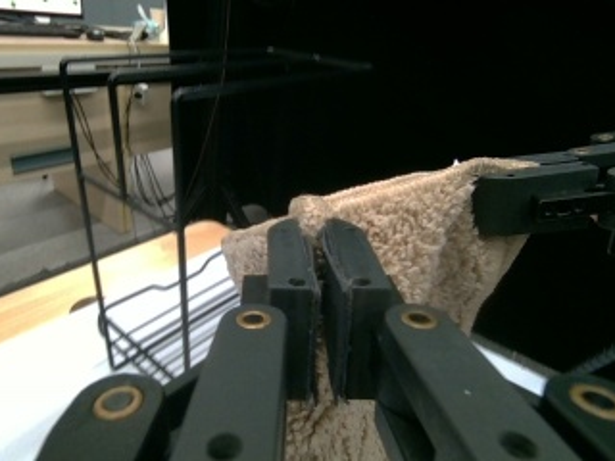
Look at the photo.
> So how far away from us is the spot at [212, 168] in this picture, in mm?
~1436 mm
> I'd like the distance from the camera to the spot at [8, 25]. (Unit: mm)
~1237 mm
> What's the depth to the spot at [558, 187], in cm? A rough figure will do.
~15 cm
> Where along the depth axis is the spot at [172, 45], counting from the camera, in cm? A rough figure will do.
~123 cm
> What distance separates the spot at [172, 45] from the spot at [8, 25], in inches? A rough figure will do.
~22 in
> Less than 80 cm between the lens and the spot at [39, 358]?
yes
